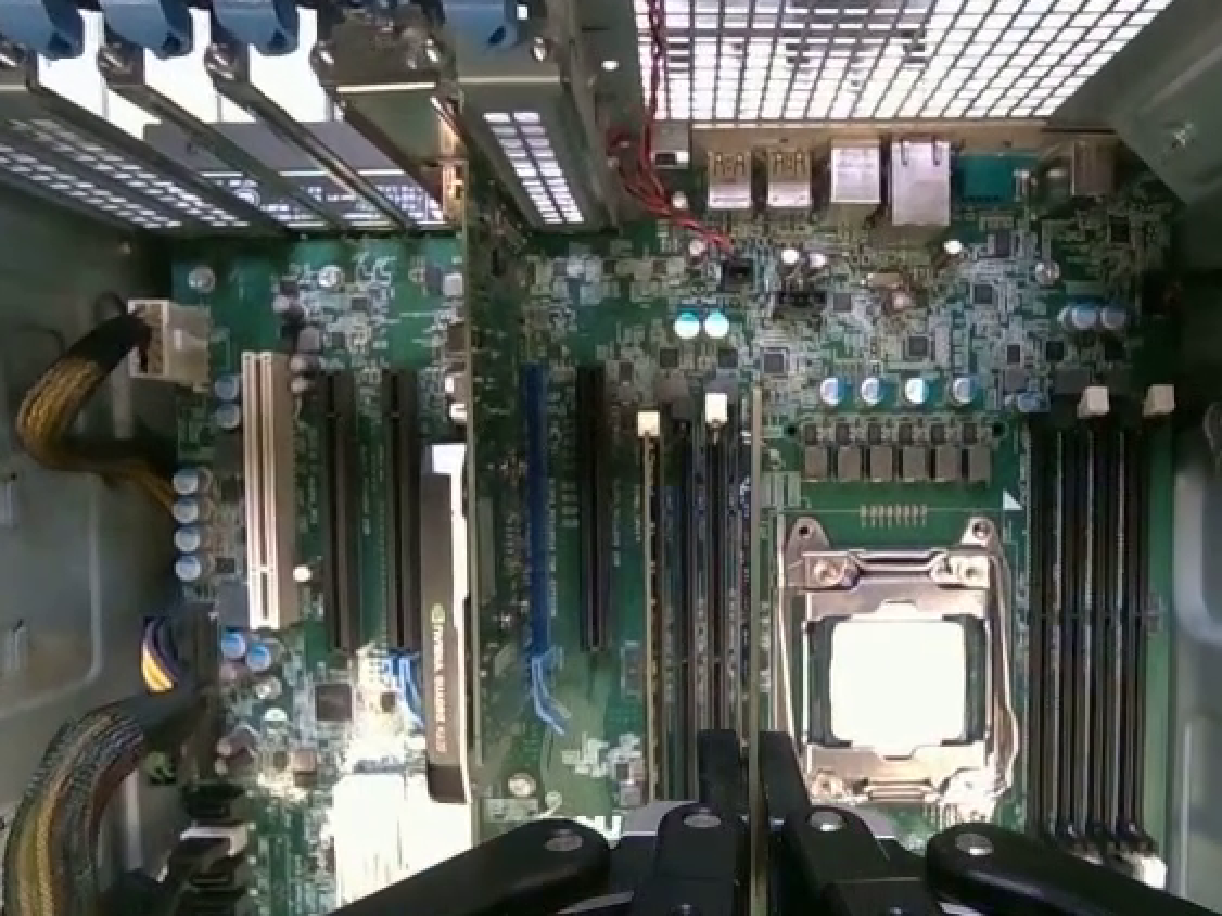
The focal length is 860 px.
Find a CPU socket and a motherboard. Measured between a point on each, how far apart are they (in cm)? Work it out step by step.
CPU socket: pixel (890, 687), depth: about 27.0 cm
Motherboard: pixel (539, 509), depth: about 27.3 cm
Difference in the image plane: about 12.5 cm
Depth difference = 27.3 - 27.0 = 0.3 cm
Straight-line distance = sqrt(difference in the image plane^2 + depth difference^2) = sqrt(12.5^2 + 0.3^2) = 12.5 cm
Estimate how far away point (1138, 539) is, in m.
0.272
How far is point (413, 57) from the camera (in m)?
0.163
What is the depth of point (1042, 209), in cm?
26.7
